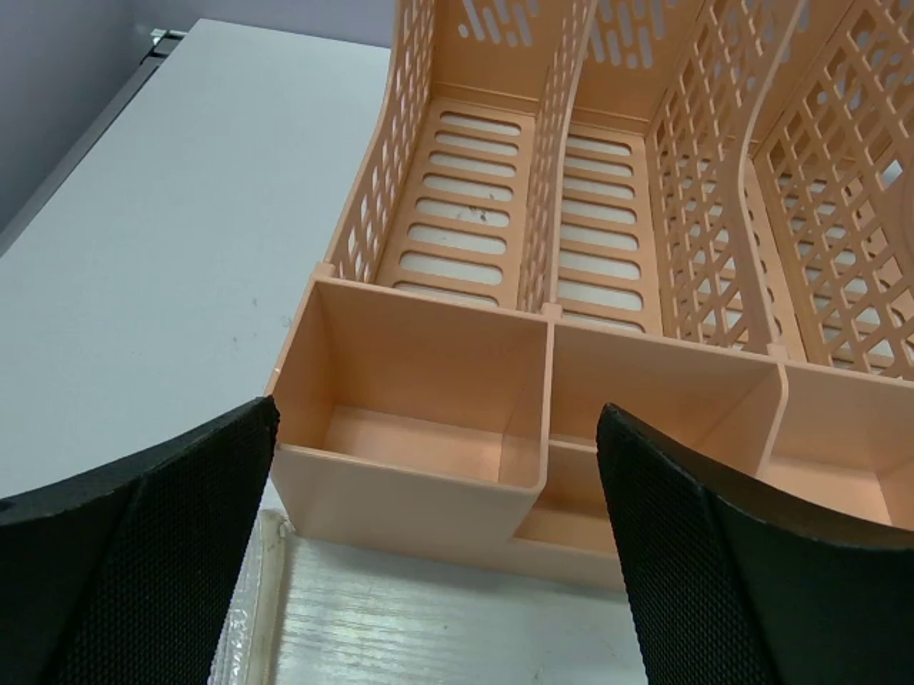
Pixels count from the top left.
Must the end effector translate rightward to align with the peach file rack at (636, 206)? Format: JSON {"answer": true}
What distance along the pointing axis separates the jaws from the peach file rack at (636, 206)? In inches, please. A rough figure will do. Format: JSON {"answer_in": 9}
